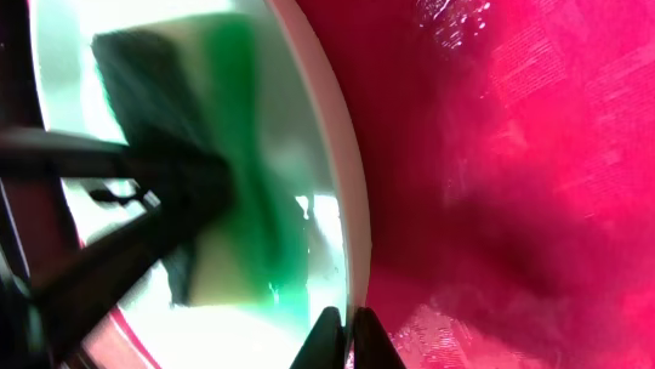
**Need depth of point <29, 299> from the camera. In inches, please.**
3.7 inches

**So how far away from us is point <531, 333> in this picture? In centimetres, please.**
8.4 centimetres

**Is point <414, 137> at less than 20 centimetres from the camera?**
yes

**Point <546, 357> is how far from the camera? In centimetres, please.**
8.3 centimetres

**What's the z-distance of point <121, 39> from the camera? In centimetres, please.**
11.3 centimetres

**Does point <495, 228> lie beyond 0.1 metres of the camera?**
no

